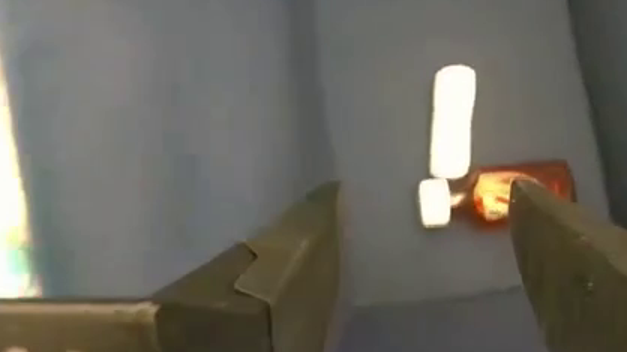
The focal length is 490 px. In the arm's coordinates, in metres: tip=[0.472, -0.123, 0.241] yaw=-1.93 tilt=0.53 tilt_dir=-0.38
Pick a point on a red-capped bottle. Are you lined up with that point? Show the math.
Red-capped bottle: at (492, 196)
Where the gripper would land: (389, 196)
Gap right in the image ≈ 0.072 m
Gap up in the image ≈ 0.000 m
Image right, in the arm's axes = (cos(yaw), sin(yaw)) = (cos(-1.93), sin(-1.93)) = (-0.352, -0.936)
Image up, in the arm's axes = (-sin(yaw), cos(yaw)) = (0.936, -0.352)
Move = gap right × image right + gap up × image up = 0.072 × (-0.352, -0.936) + 0.000 × (0.936, -0.352) = (-0.025, -0.067) m
Goal = tip + move = (0.472, -0.123) + (-0.025, -0.067) = (0.447, -0.190) m
Length of the move = √((-0.025)² + (-0.067)²) = 0.072 m
Lined up (within 0.02 m)? 0.072 ≥ 0.02, so no
